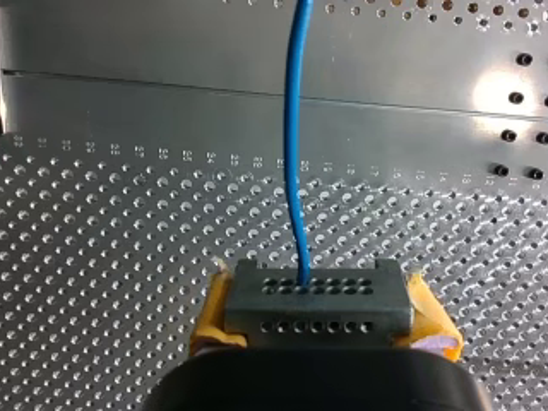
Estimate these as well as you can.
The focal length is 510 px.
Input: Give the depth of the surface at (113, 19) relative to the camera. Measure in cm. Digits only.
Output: 41.7
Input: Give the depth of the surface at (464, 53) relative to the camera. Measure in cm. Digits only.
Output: 40.7
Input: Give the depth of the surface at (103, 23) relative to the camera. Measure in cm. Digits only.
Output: 41.8
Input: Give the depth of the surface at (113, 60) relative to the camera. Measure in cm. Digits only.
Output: 42.6
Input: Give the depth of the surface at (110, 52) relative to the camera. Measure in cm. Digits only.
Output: 42.4
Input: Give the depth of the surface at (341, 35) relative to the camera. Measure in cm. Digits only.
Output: 40.9
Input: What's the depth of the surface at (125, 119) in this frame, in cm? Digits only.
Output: 43.8
